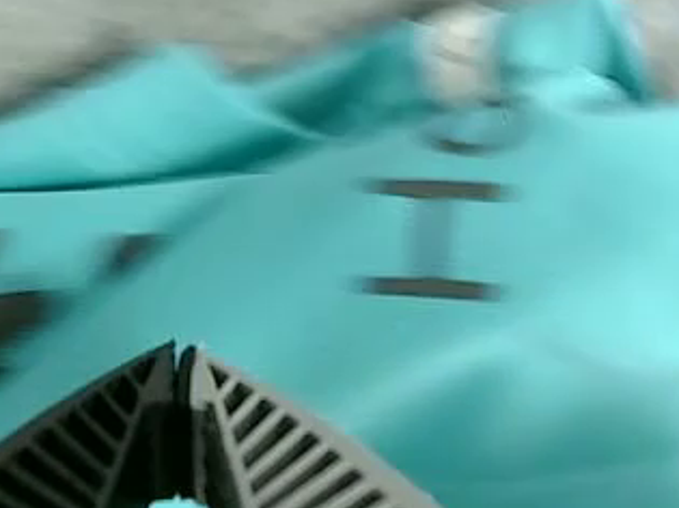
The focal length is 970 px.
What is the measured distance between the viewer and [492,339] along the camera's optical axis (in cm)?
14.0

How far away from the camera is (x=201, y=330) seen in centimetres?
14.5

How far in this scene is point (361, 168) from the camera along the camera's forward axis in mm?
146

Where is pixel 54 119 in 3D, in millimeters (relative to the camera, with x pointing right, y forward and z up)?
(-51, 170, 24)

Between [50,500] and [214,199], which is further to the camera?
[214,199]

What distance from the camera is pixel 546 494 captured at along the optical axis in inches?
5.71

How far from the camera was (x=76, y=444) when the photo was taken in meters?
0.102

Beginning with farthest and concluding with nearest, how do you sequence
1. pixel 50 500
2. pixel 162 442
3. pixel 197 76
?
1. pixel 197 76
2. pixel 162 442
3. pixel 50 500

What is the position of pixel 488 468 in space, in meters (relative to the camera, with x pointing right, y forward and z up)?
(0.021, 0.144, -0.031)

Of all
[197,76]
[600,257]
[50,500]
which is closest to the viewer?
[50,500]

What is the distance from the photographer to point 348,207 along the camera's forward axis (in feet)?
0.474

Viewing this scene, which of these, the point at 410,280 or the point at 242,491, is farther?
the point at 410,280

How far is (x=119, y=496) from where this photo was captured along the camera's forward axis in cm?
10.0

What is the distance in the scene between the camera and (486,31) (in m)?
0.171

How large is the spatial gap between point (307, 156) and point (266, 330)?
0.097 ft

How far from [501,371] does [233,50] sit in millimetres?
82

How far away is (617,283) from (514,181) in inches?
0.77

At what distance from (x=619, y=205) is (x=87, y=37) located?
0.332 ft

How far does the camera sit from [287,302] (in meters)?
0.143

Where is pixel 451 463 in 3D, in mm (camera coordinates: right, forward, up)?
(16, 144, -30)

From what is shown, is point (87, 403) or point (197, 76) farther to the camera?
point (197, 76)

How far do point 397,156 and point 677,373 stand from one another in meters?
0.048

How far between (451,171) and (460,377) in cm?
2.9
